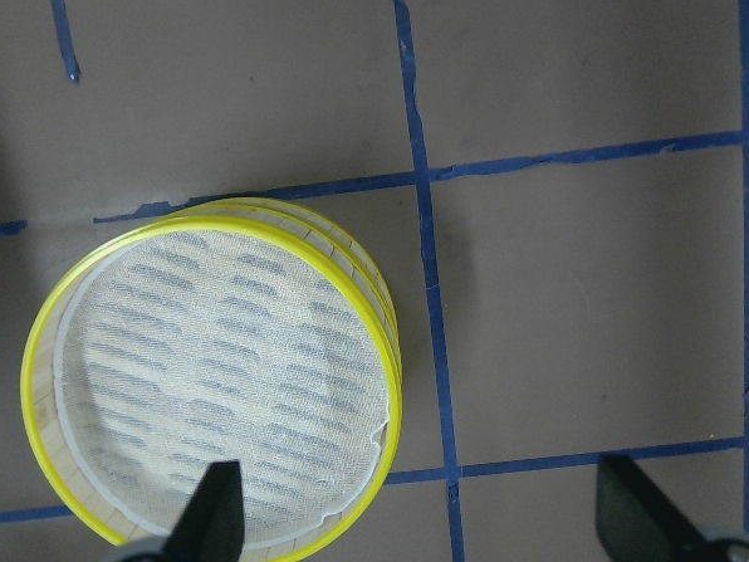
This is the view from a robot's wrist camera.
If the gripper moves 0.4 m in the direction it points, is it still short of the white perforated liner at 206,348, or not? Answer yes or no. no
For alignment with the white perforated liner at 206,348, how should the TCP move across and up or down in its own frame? left 0.117 m / down 0.021 m
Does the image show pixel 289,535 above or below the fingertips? below
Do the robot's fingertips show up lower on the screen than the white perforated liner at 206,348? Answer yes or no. yes
